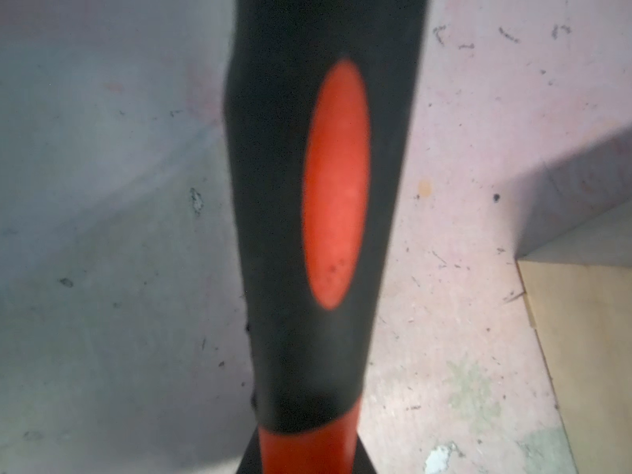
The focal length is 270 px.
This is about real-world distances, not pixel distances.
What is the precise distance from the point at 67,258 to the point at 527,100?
0.588 feet

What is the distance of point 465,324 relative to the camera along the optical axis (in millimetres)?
112

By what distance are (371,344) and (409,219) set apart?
0.05m

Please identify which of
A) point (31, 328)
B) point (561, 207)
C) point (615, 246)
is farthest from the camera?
point (561, 207)

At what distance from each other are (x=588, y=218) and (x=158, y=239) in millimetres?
177

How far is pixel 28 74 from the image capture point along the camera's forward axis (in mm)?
79

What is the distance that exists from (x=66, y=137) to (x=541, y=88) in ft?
0.58

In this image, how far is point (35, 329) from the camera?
0.256ft

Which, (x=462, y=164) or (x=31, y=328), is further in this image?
(x=462, y=164)

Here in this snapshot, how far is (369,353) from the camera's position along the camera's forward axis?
103 millimetres

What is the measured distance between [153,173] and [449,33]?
0.391 feet

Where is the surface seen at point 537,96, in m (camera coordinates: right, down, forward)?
(0.091, -0.054, 0.118)

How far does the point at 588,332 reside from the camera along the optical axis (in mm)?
99

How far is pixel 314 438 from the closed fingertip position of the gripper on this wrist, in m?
0.03

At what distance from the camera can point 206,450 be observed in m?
0.09

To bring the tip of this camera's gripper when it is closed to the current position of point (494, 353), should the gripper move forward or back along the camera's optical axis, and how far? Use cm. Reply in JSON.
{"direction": "forward", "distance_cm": 2.4}

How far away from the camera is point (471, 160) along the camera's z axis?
112 mm

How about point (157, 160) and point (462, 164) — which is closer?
point (157, 160)

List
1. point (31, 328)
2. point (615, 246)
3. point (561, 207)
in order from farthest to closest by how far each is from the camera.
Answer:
1. point (561, 207)
2. point (615, 246)
3. point (31, 328)

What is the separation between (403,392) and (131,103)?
0.14 metres

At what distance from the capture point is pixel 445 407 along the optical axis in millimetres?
111

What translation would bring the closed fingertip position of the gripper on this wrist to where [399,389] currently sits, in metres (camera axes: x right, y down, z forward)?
(0.038, 0.002, 0.014)

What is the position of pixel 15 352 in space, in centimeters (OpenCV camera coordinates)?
(-9.5, 3.4, 7.7)

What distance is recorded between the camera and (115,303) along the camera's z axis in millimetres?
83

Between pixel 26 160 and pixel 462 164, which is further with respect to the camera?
pixel 462 164

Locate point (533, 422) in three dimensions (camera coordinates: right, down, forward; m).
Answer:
(0.098, 0.079, 0.120)

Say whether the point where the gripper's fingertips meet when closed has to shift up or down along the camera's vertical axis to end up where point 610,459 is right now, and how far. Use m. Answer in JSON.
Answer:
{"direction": "down", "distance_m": 0.027}
